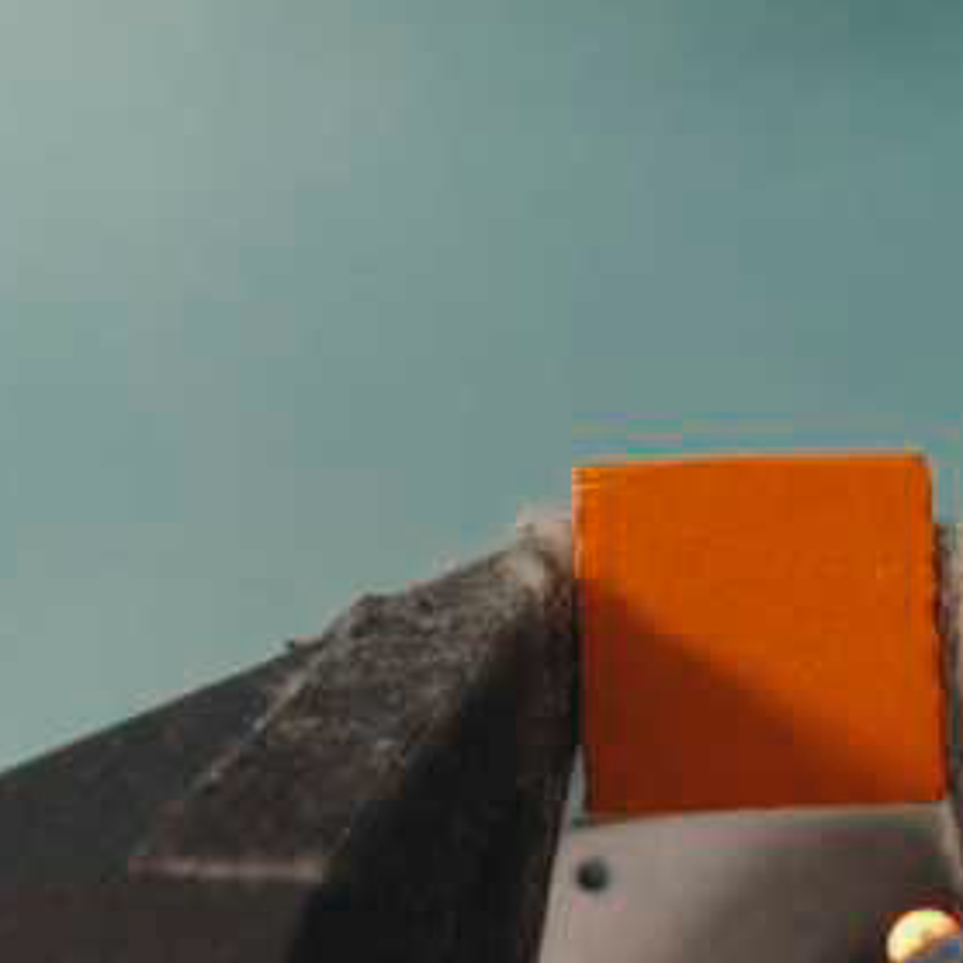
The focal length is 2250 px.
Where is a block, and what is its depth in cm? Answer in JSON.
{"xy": [760, 590], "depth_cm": 15.6}
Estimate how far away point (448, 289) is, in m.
0.335
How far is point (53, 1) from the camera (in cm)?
33.8
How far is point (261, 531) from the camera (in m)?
0.337
